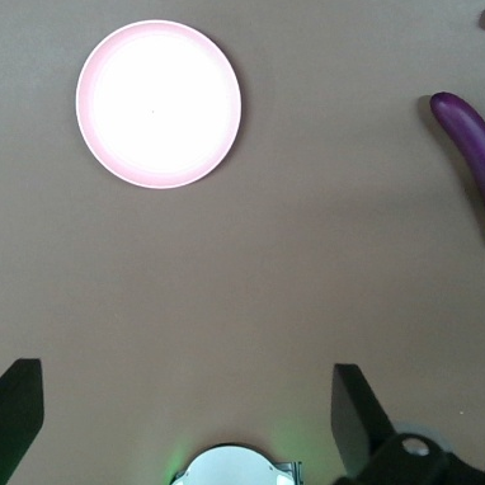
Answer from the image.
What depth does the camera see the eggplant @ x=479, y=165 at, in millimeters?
The eggplant @ x=479, y=165 sits about 586 mm away.
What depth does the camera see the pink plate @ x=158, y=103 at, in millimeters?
The pink plate @ x=158, y=103 sits about 599 mm away.
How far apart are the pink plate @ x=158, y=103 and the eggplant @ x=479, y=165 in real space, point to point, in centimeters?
39 cm
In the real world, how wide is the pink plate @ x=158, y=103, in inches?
Maybe 8 in.
